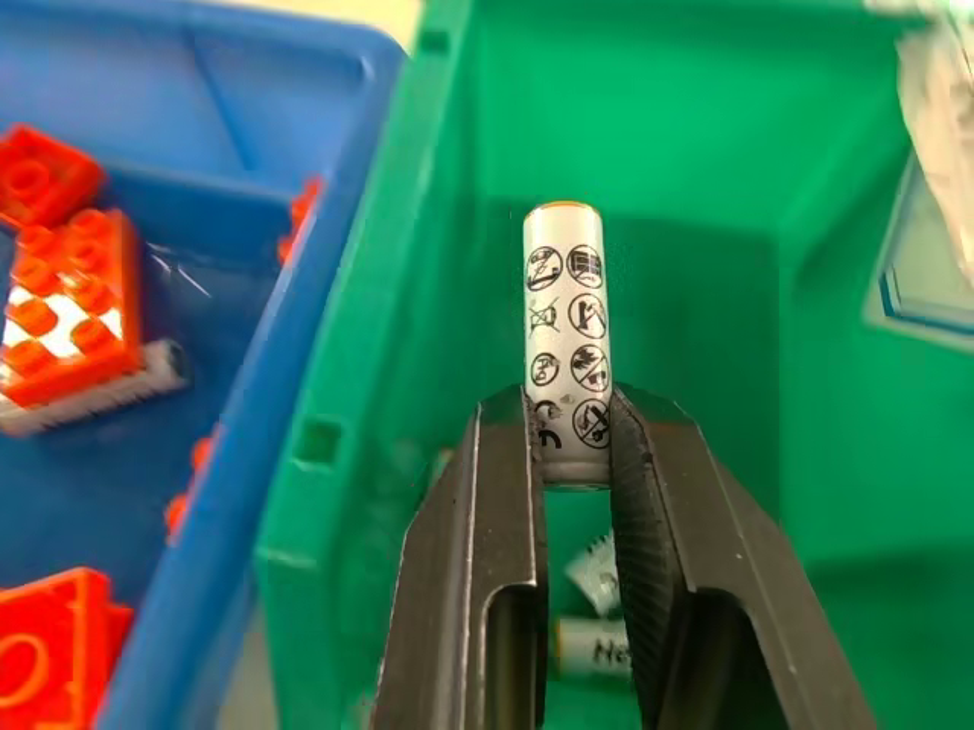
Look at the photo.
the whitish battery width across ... 1.3 centimeters.
